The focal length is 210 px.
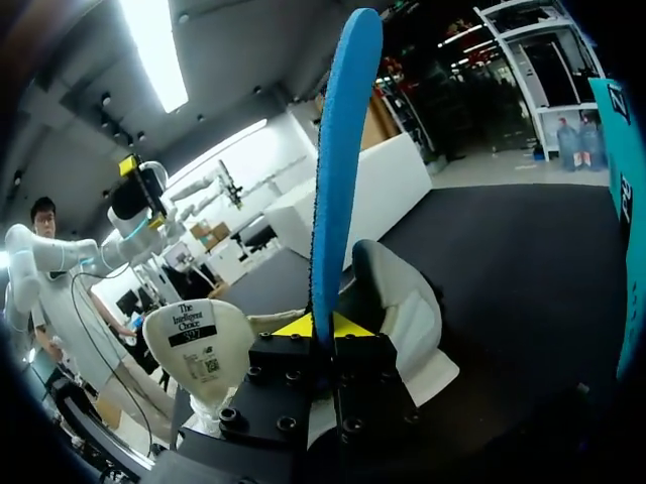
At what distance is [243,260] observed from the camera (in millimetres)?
3832

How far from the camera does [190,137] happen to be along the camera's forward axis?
3.731 m

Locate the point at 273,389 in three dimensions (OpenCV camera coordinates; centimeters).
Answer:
(-1.8, 5.4, 6.0)

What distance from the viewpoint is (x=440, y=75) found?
95.28 inches

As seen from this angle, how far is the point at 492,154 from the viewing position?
2246mm

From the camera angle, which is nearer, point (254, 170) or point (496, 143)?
point (496, 143)

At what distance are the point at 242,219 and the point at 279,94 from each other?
318.7 centimetres

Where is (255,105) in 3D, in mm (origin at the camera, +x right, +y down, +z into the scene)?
(-1628, -3139, 4176)

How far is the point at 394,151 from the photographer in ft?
1.251

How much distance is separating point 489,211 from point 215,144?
16.543ft

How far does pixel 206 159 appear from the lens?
399.3 centimetres

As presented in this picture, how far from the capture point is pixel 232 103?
12.859ft

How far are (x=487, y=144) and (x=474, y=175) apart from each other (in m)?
1.260

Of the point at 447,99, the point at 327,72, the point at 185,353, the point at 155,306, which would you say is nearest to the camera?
the point at 185,353

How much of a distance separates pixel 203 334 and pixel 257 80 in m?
5.100

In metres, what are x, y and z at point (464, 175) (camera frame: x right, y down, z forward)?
(1.804, -0.797, 2.243)

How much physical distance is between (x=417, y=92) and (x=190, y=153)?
15.370 feet

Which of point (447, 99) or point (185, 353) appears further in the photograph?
point (447, 99)

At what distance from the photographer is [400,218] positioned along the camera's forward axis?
407mm

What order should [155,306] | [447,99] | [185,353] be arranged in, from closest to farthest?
[185,353]
[155,306]
[447,99]

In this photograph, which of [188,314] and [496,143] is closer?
[188,314]

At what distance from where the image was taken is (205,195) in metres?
2.142

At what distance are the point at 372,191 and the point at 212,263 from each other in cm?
360.6
